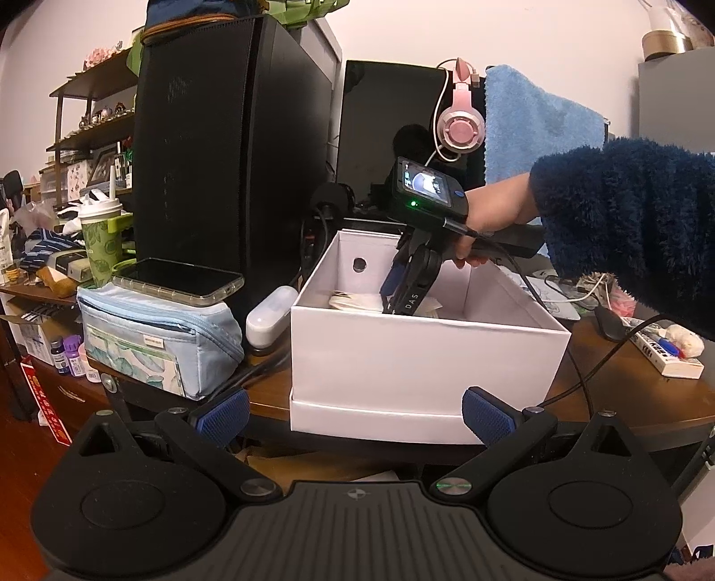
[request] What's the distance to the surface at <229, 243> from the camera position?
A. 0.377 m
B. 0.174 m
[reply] A
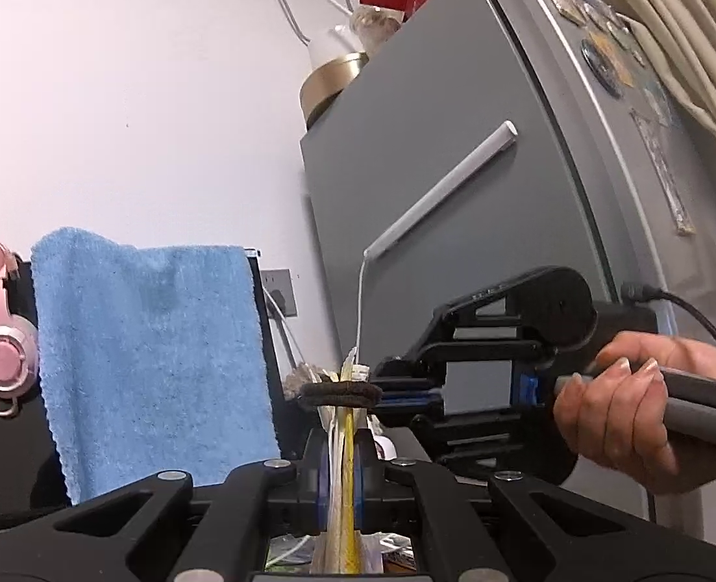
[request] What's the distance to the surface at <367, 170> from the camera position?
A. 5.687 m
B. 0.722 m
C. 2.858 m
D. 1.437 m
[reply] B
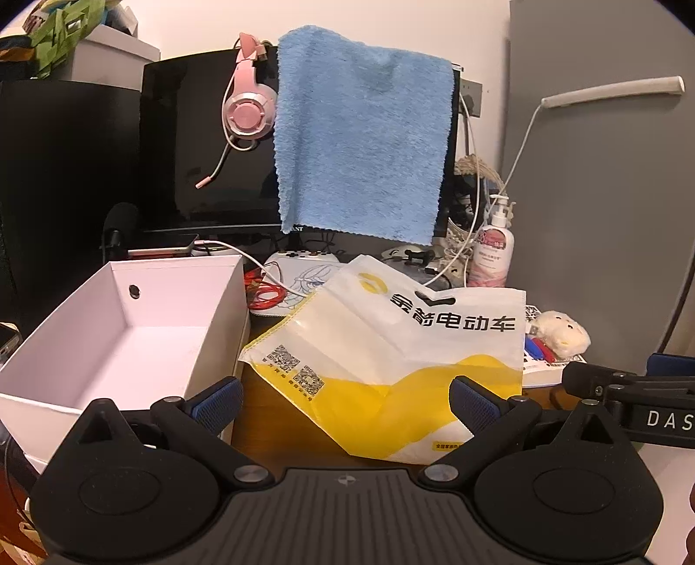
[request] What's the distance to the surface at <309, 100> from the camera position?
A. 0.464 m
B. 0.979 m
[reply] A
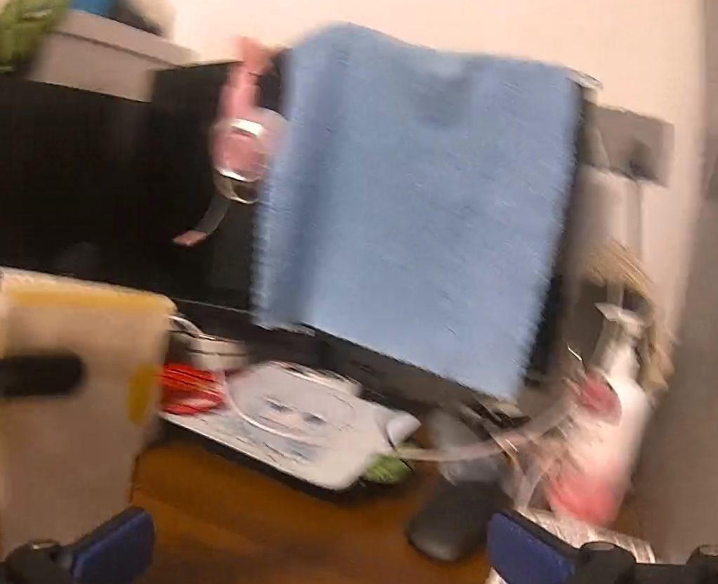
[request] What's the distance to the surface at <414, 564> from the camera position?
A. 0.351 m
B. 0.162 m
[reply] A
